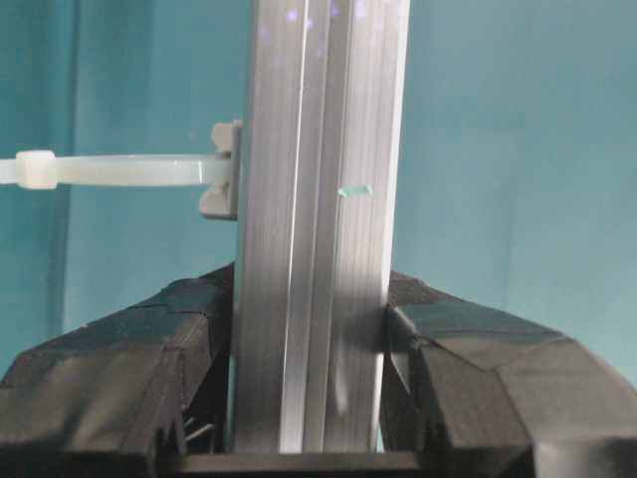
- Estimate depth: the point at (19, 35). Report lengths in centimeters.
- 47.1 cm or so.
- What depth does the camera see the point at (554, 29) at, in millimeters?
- I'd estimate 483 mm.
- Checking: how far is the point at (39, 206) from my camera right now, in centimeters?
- Estimated at 48.1 cm.
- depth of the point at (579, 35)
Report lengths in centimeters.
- 48.3 cm.
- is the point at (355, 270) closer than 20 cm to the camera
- yes
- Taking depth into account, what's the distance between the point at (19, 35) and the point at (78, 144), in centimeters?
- It comes to 9.2 cm.
